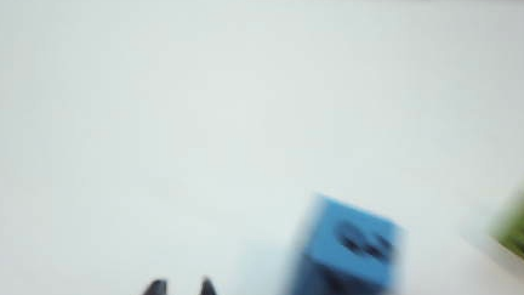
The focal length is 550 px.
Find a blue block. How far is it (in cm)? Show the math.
Position in the image: (343, 268)
Endpoints: (302, 252), (390, 284)
Size in the image = √((390 − 302)² + (284 − 252)²) = 94 px
Real size ≈ 5.0 cm
Depth = focal length × real size / size in the image = 550 × 5.0 / 94 = 29.3 cm
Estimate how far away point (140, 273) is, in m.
0.34
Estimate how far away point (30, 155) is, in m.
0.41
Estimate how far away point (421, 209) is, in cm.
44.0
